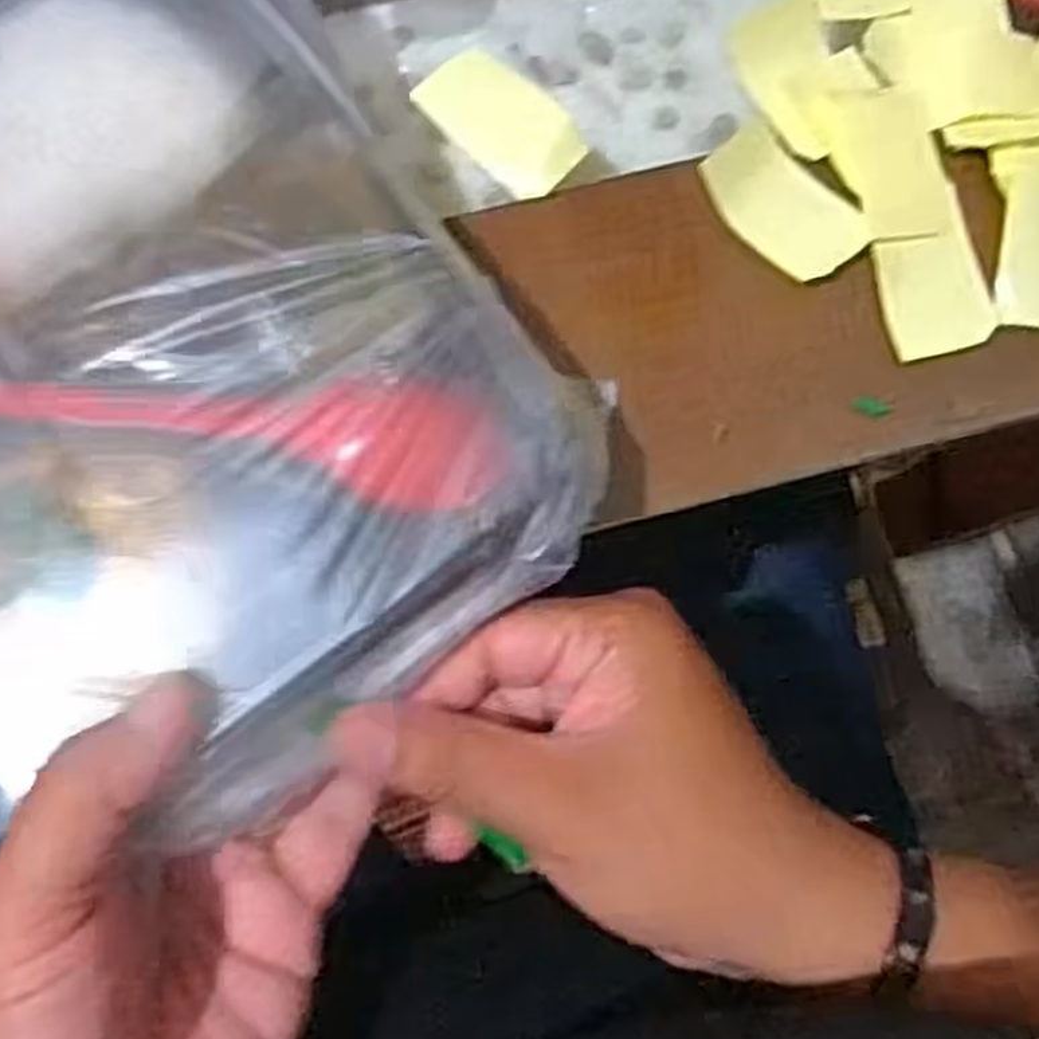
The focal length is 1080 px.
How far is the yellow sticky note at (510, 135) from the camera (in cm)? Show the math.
Edges: (438, 66), (567, 178)
True size ≈ 5.4 cm
Size in the image = √((567 − 438)² + (178 − 66)²) = 171 px
Distance = focal length × true size / size in the image = 1080 × 5.4 / 171 = 34.1 cm
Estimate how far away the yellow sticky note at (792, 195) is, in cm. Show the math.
Edges: (717, 147), (843, 265)
True size ≈ 5.3 cm
Size in the image = √((843 − 717)² + (265 − 147)²) = 173 px
Distance = focal length × true size / size in the image = 1080 × 5.3 / 173 = 33.1 cm
